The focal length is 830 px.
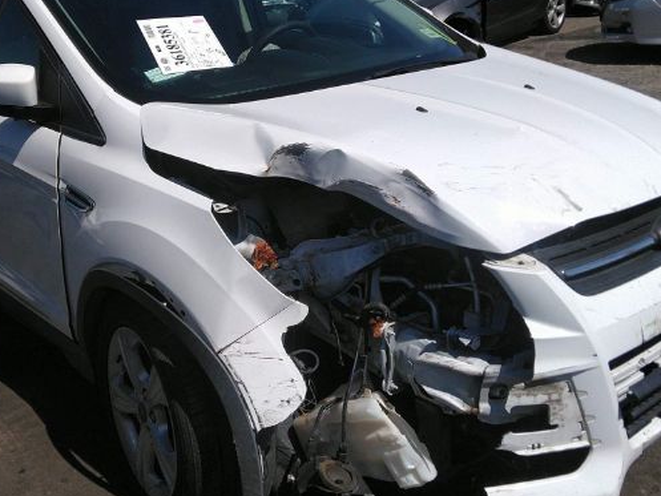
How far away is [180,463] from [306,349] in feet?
1.60

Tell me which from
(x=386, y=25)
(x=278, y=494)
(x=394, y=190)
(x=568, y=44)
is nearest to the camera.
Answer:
(x=394, y=190)

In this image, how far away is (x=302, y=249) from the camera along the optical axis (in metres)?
2.34

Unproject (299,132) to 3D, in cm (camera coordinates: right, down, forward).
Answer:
(-9, -33, 232)

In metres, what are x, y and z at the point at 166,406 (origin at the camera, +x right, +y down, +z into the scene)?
(-0.48, 0.46, 2.42)

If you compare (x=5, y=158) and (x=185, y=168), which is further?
(x=5, y=158)

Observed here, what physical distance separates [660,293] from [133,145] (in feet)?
5.01

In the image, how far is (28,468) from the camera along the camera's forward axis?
3.02 m

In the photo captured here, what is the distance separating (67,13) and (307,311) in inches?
55.7

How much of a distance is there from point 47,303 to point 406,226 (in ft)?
4.52

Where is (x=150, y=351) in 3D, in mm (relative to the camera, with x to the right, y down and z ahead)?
(-520, 300, 2384)

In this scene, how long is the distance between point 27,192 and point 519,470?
71.2 inches

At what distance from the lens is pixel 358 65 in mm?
3024

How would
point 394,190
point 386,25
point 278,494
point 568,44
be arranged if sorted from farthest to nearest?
point 568,44 → point 386,25 → point 278,494 → point 394,190

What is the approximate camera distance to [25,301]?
3.05 meters

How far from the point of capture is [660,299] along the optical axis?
227 centimetres

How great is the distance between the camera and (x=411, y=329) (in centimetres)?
222

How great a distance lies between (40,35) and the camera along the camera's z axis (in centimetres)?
275

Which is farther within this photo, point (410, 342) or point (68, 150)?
point (68, 150)

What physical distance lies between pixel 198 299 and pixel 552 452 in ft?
3.20

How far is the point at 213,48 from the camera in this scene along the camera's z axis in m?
2.91

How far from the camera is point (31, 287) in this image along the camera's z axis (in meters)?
2.99
